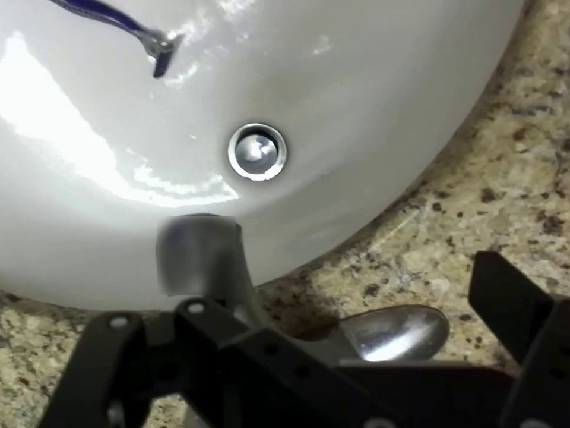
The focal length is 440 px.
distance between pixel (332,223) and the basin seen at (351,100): 11.5 cm
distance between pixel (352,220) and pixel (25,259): 23.9 cm
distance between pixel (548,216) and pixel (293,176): 19.6 cm
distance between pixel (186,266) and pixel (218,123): 21.3 cm
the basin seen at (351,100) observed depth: 33.4 cm
